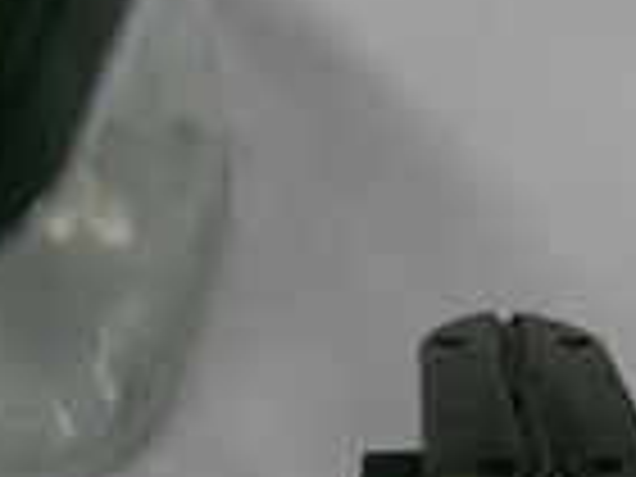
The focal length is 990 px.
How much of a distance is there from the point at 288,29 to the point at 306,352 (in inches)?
2.64

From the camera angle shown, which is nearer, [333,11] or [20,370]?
[20,370]

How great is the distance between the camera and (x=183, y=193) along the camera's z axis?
173mm

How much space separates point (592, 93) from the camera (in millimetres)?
187

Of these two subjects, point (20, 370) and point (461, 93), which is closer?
point (20, 370)

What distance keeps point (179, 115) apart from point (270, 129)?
1.6 centimetres

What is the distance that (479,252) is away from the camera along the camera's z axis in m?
0.170

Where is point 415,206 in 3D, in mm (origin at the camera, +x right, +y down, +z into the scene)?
(18, -5, 175)

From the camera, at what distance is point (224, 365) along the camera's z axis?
0.525ft

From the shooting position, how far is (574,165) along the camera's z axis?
179 mm

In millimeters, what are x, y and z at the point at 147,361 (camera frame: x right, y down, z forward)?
(-27, 20, 160)

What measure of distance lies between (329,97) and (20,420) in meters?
0.079

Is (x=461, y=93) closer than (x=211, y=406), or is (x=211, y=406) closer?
(x=211, y=406)

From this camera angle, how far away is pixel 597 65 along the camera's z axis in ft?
0.626

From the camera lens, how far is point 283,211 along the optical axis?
0.174 m

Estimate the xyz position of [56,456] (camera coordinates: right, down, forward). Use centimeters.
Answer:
(-3.9, 3.3, 15.3)

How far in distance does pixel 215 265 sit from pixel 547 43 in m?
0.079

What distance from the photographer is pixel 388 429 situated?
15.4 centimetres

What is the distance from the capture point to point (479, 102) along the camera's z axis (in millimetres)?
186

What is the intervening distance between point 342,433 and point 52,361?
0.046m

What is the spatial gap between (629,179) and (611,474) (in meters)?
0.114
